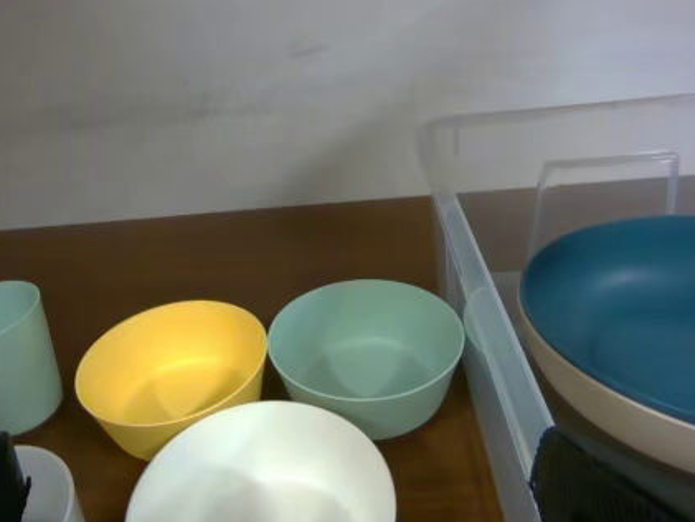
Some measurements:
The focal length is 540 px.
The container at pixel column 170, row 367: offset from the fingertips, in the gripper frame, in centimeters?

8.2 cm to the left; 16.2 cm down; 24.6 cm forward.

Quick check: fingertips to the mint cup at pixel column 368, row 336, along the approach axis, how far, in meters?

0.257 m.

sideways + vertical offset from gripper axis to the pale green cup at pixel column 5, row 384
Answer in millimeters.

171 mm to the left; 135 mm down.

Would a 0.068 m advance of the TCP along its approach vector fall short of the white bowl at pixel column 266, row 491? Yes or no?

Yes.

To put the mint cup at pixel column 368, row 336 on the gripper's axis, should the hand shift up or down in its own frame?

Down.

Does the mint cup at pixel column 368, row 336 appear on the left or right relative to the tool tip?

Right.

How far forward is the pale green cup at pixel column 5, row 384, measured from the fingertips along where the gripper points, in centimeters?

19.1 cm.

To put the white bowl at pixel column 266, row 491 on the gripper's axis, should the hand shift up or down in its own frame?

Down.

